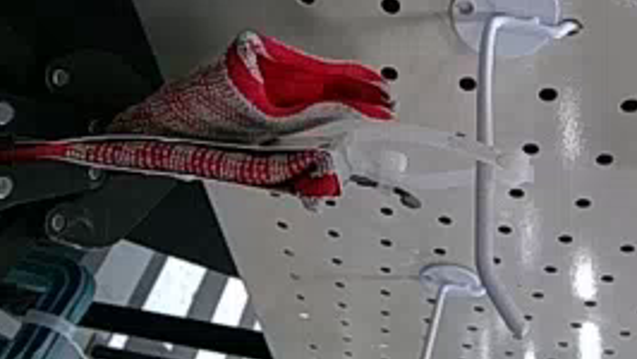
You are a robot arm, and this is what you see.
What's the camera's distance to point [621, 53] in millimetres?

It's 154 mm away.

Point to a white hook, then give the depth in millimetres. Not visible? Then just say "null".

[487, 125], 129 mm

